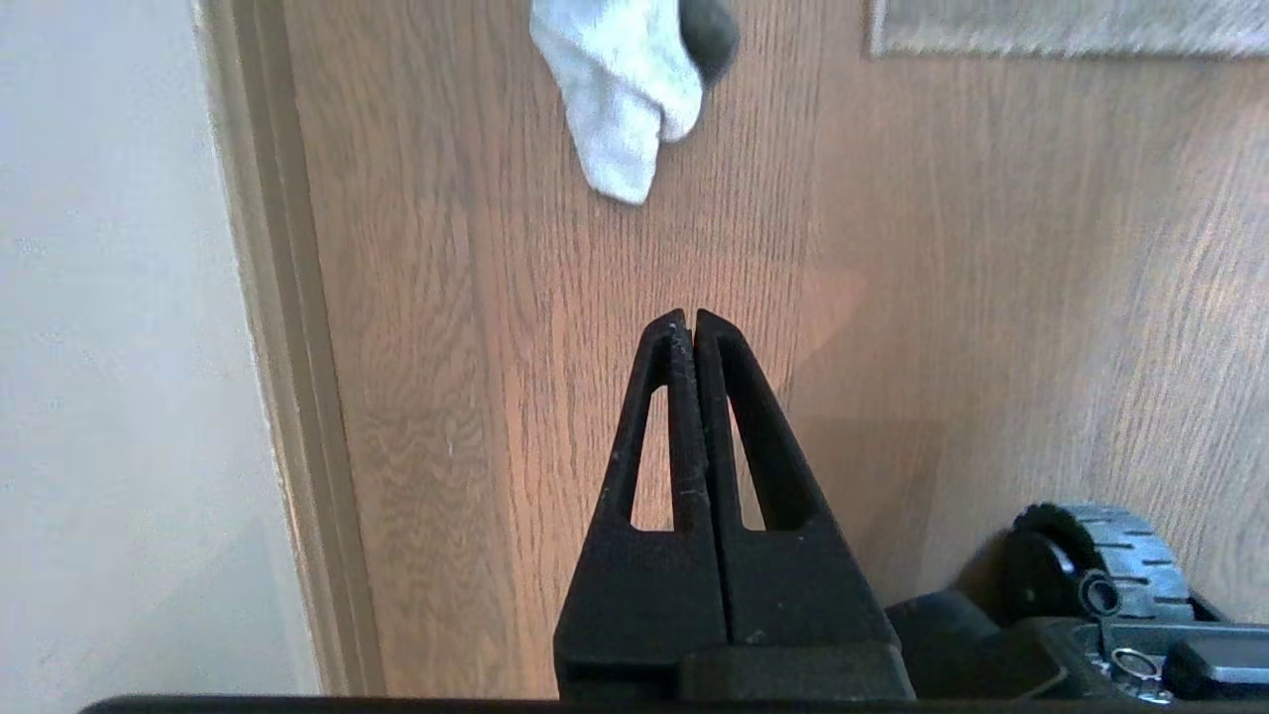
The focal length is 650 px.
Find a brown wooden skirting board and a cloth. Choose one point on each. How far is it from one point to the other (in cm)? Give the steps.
Brown wooden skirting board: pixel (244, 31), depth ≈ 40.2 cm
Cloth: pixel (610, 41), depth ≈ 37.6 cm
Offset across the image ≈ 23.1 cm
Depth offset = 40.2 - 37.6 = 2.6 cm
Distance = √(offset across the image² + depth offset²) = √(23.1² + 2.6²) = 23.2 cm
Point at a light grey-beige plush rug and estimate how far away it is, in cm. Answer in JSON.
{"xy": [1051, 28], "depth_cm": 42.6}
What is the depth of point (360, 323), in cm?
50.8
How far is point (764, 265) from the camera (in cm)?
49.4
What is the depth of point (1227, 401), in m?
0.518
